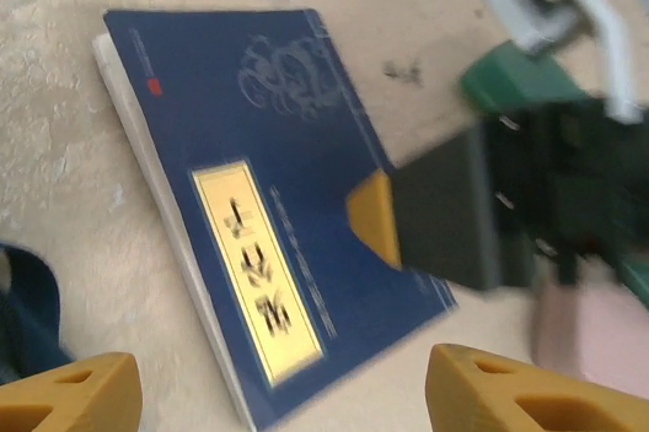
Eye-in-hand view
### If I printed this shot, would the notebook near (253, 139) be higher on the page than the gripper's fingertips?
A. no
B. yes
B

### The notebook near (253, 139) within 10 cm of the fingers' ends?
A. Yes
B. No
B

